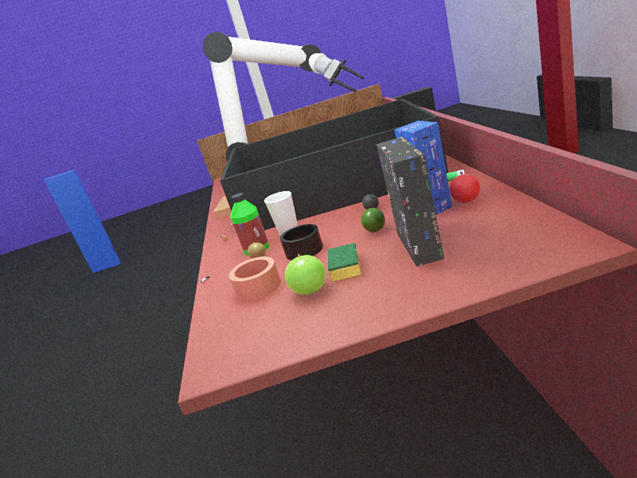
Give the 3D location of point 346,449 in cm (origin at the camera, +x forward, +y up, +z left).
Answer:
(143.1, -62.5, -8.4)

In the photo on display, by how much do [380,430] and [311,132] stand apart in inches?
38.60

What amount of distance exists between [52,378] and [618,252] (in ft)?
7.796

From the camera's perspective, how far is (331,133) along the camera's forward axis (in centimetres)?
164.5

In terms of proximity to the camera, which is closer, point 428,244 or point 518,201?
point 428,244

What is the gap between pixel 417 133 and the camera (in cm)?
104.6

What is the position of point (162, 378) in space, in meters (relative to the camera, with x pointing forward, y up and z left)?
(2.028, -0.584, 0.654)

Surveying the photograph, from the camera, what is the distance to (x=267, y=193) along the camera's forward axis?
1305mm

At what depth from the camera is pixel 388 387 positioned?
1.615 m

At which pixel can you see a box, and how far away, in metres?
[411, 200], 0.881 metres

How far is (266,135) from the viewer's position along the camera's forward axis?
80.48 inches

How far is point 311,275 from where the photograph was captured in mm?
913

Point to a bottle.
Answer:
(247, 223)

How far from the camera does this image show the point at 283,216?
119.7 centimetres

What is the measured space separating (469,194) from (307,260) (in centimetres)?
43.5

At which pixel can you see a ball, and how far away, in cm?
(256, 250), 114.7 cm

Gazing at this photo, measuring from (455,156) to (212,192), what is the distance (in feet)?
3.027

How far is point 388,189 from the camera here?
39.86 inches

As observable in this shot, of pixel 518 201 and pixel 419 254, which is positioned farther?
pixel 518 201

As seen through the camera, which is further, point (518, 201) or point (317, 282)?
point (518, 201)
